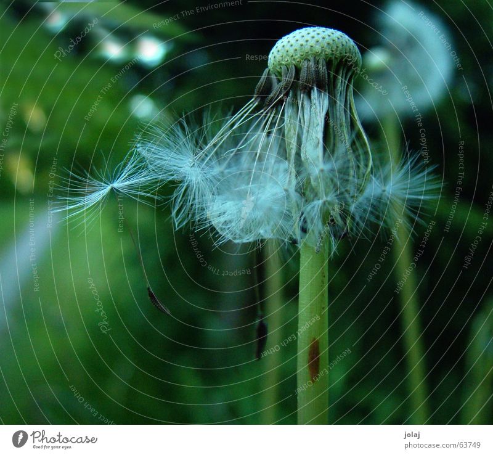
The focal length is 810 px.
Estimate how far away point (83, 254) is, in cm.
13.4
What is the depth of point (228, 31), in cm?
13.4
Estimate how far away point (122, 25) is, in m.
0.134
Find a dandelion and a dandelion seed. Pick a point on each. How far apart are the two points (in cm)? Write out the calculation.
Dandelion: pixel (285, 178), depth ≈ 11.1 cm
Dandelion seed: pixel (105, 185), depth ≈ 12.6 cm
Offset across the image ≈ 2.7 cm
Depth offset = 12.6 − 11.1 = 1.5 cm
Total distance = √(offset across the image² + depth offset²) = √(2.7² + 1.5²) = 3.1 cm
